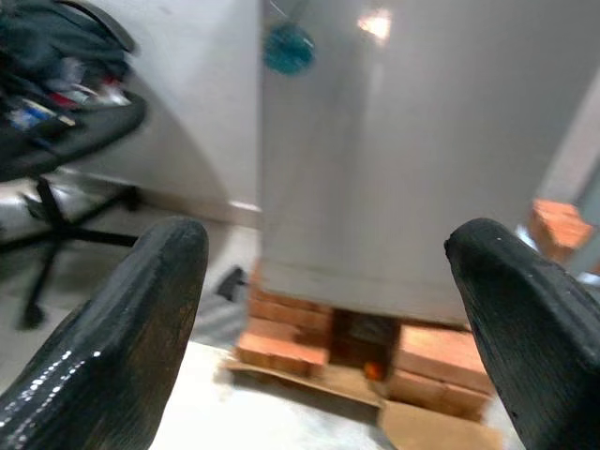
Checking pixel (278,356) against pixel (471,384), the farther from the camera turns out to be pixel (278,356).
From the lens, pixel (471,397) is about 75.7 centimeters away.
The distance separating pixel (262,409) and pixel (471,397) is roughly 43.0 centimeters.
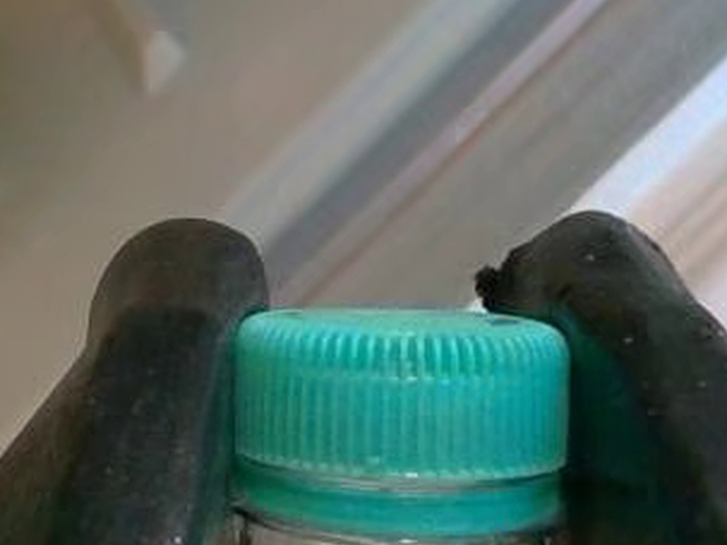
Checking pixel (341,210) against pixel (289,385), the farther from the camera turns out to be pixel (341,210).
From the lens, pixel (649,42) is about 16.7 centimeters away.
The distance separating pixel (289,385) and pixel (341,210) is roughly 12.1 centimeters.
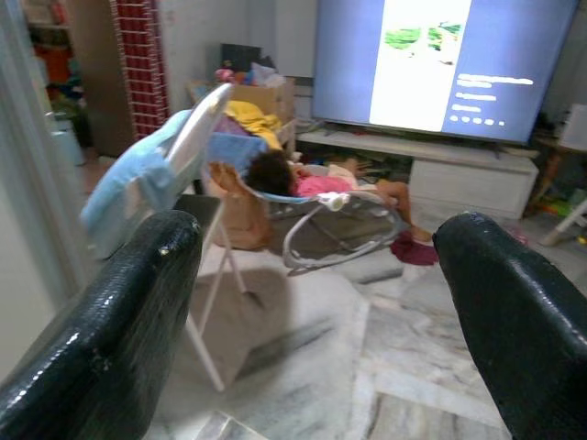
Checking pixel (481,320) against pixel (246,402), the farther from the camera turns out to be pixel (246,402).
From the lens, pixel (535,330) is about 6.5 centimeters away.
The distance separating pixel (246,402) and pixel (241,401) is roughly 1.3 centimeters.
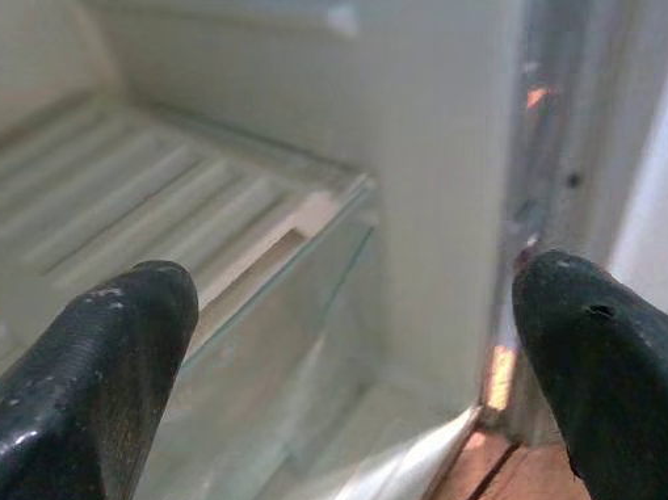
From the lens, pixel (526,226) is about 29.8 centimeters away.
The distance separating pixel (63,12) and pixel (246,238) is roughly 26.6 centimeters.
